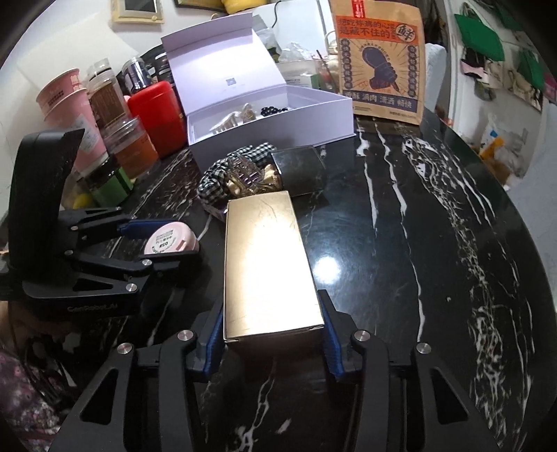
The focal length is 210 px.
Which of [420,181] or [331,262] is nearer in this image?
[331,262]

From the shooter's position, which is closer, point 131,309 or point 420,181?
point 131,309

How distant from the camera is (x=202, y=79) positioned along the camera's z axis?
1.132ft

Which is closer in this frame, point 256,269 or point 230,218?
point 256,269

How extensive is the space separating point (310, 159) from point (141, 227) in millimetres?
165

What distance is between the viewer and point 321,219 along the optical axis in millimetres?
175

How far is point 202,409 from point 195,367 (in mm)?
66

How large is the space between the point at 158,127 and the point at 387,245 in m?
0.415

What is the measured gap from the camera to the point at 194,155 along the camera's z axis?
0.712ft

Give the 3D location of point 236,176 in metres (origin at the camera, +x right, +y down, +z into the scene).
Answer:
(-0.030, -0.049, 0.167)

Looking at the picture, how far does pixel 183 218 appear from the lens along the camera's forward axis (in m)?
0.217

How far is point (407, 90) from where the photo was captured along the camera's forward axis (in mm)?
242

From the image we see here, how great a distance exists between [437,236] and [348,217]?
0.261 feet

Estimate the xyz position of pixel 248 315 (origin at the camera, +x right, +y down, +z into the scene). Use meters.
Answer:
(-0.012, 0.035, 0.091)

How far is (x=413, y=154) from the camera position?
21.9 centimetres

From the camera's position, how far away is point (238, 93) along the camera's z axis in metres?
0.363

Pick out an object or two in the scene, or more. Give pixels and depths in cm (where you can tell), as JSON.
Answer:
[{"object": "red canister", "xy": [156, 115], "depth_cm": 30.9}, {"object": "dark metallic box", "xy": [300, 170], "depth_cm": 17.3}, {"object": "long gold box", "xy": [264, 250], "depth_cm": 11.5}, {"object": "brown paper bag", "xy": [381, 62]}]

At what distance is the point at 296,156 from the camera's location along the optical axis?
0.179 meters
